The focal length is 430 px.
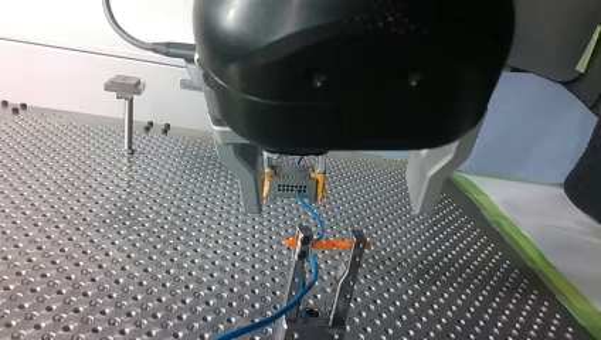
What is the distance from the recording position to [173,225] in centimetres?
48.2

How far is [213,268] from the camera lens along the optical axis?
423mm

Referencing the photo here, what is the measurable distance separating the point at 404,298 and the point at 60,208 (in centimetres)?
38.0

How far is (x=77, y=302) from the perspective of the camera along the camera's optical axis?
34.9 cm

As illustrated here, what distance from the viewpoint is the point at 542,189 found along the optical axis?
0.87m

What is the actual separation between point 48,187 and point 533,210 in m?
0.74

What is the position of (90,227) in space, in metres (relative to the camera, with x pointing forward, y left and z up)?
(0.450, 0.224, -0.046)

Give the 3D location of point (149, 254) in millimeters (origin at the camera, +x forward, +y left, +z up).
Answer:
(426, 154, -70)

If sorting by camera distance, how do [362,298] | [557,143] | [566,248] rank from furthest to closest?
[557,143] → [566,248] → [362,298]

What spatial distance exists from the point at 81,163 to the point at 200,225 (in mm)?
220

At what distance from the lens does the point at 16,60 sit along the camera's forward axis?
3.031 ft

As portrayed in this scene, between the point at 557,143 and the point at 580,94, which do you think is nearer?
the point at 557,143

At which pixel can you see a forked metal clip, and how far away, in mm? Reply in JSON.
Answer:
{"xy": [349, 272], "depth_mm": 192}

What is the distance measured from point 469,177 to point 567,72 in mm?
610

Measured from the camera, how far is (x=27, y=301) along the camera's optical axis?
13.40 inches

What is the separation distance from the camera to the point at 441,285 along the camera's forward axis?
47.0 centimetres

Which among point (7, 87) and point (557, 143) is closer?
point (7, 87)

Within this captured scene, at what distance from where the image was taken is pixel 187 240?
46.1cm
